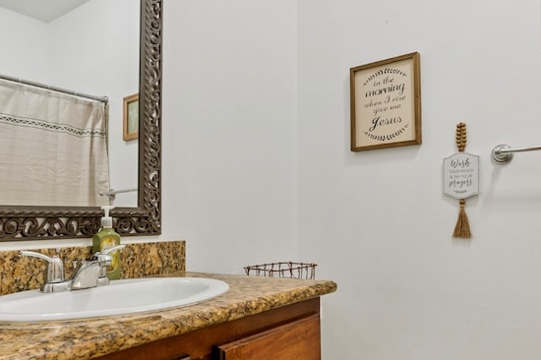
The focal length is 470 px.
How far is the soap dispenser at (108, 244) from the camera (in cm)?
119.3
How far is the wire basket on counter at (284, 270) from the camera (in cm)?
191.3
